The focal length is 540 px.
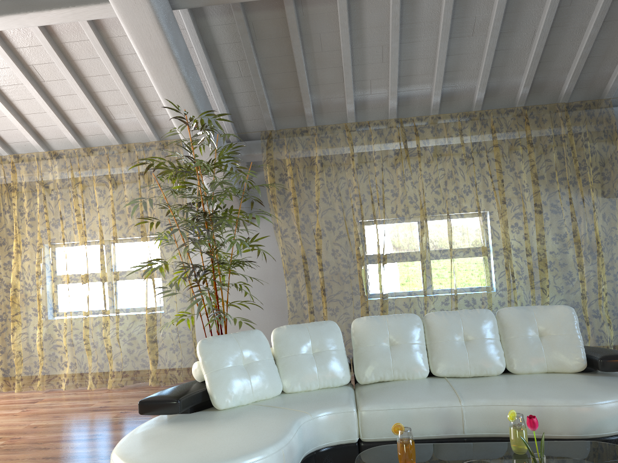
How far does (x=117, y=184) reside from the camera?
13568 millimetres

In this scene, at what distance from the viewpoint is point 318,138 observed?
11745mm

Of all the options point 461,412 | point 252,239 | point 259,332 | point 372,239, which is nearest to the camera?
point 461,412

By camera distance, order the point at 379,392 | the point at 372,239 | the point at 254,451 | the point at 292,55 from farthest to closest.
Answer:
the point at 372,239 > the point at 292,55 > the point at 379,392 > the point at 254,451

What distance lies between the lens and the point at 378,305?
10.6 m

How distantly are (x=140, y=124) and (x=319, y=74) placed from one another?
1945 mm

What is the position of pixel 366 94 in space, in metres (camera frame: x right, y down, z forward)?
(0.57, -1.36, 5.33)

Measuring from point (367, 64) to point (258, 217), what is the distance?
1.91 m

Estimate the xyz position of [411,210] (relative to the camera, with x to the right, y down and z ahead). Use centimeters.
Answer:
(216, -45, 1122)

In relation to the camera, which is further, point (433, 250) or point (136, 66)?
point (433, 250)

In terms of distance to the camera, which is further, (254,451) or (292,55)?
(292,55)

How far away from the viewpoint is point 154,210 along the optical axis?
11.9m

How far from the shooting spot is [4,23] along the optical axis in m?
4.18

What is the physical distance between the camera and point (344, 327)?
35.5 feet

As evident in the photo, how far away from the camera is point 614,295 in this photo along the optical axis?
399 inches

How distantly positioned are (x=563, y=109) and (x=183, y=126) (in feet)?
28.2

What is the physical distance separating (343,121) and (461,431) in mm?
3574

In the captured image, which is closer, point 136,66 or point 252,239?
point 252,239

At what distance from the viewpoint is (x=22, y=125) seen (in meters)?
5.53

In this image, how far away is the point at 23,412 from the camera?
4878mm

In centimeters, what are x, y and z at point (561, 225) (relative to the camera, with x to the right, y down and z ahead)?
(488, -12, 1035)

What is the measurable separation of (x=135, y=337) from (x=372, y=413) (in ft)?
36.7

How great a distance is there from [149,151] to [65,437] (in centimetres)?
986
